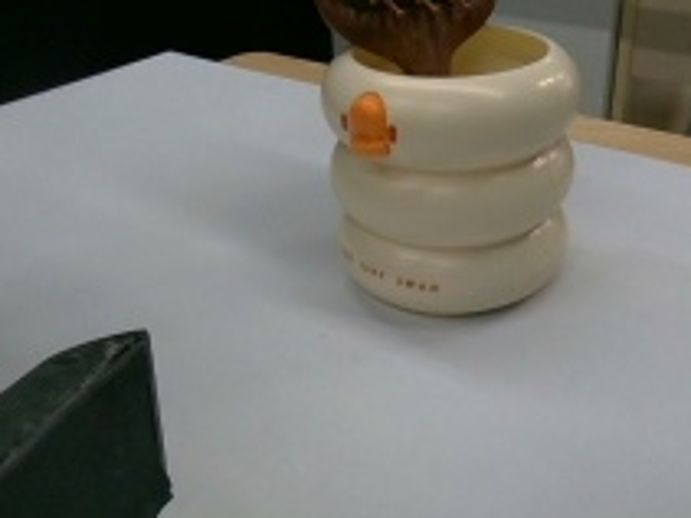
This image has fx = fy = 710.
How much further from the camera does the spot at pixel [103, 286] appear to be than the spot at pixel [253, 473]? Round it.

Looks like 11 cm.

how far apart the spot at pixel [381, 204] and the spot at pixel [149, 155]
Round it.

Roughly 25 cm.

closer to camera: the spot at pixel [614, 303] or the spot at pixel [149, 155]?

It's the spot at pixel [614, 303].

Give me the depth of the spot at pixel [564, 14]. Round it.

146 cm, roughly.

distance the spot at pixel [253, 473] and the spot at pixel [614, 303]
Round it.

Around 17 cm, point to point.

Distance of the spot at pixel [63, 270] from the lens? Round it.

Depth: 36 cm.

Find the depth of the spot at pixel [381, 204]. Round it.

It's 27 cm away.

